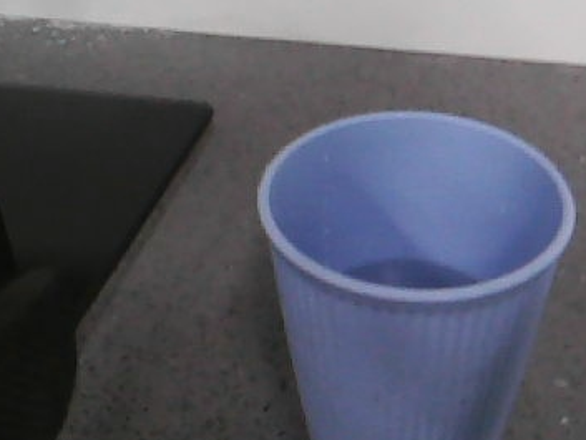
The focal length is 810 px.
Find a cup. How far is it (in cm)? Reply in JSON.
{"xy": [417, 226], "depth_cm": 26.2}
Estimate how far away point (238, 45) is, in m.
0.533
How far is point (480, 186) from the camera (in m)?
0.253
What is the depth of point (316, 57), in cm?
52.4
